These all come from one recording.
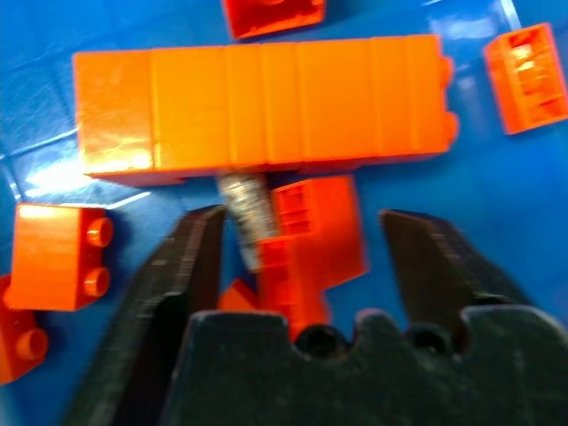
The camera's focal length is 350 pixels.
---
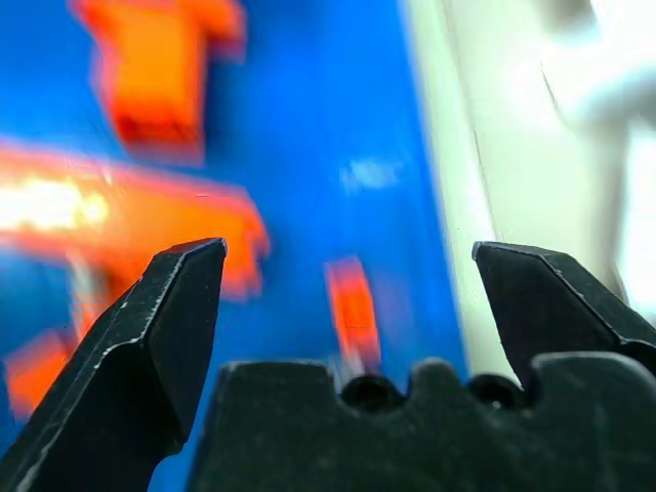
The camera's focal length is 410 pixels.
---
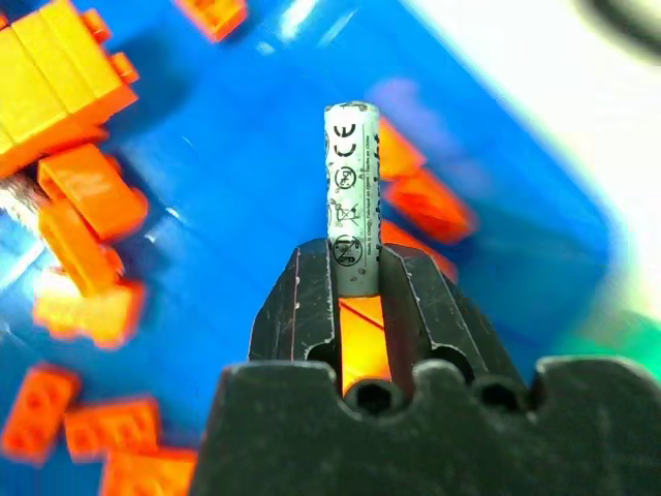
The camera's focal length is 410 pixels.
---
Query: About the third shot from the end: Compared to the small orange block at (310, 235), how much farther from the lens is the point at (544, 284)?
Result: roughly 2.6 centimeters
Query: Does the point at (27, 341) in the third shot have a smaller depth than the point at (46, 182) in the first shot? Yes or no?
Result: no
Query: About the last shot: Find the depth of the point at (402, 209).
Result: roughly 16.2 centimeters
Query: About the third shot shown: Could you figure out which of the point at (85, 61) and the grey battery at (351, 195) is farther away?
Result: the point at (85, 61)
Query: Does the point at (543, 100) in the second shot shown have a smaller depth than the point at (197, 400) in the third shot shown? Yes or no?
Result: no
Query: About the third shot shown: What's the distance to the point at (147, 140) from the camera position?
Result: roughly 15.8 centimeters
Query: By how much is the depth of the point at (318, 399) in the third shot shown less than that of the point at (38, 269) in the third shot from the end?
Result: 4.0 centimeters
